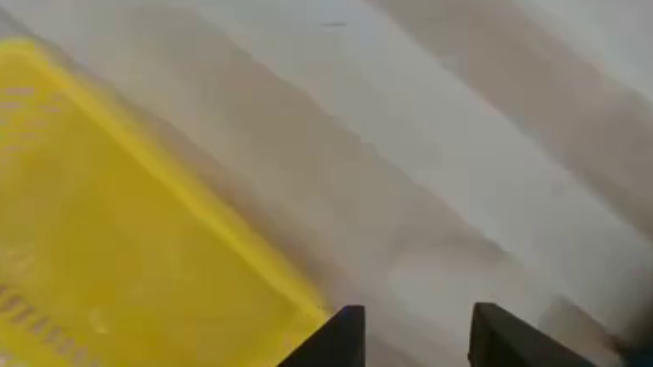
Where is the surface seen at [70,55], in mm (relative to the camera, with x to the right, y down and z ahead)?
(-101, -50, 230)

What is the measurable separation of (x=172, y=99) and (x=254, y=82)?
0.113ft

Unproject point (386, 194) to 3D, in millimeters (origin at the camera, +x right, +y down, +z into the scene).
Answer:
(28, 5, 246)

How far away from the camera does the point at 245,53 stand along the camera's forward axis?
0.230m

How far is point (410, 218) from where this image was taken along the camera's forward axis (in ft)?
0.816

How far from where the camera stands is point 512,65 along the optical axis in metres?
0.233

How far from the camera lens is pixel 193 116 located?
23.6 cm

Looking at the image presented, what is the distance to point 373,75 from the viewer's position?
0.233 m

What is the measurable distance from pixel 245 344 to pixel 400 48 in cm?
15.0

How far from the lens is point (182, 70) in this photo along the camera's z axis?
23.2 centimetres

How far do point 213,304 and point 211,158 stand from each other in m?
0.067

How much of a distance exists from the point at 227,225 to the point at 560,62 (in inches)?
6.33

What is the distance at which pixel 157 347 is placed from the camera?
25.5 centimetres

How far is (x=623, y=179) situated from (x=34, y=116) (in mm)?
255

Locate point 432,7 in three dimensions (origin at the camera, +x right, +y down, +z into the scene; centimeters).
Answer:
(4.4, -7.1, 22.7)

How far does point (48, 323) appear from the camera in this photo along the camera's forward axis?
249mm

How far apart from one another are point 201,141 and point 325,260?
0.076 m

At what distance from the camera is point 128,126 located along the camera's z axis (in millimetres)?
234
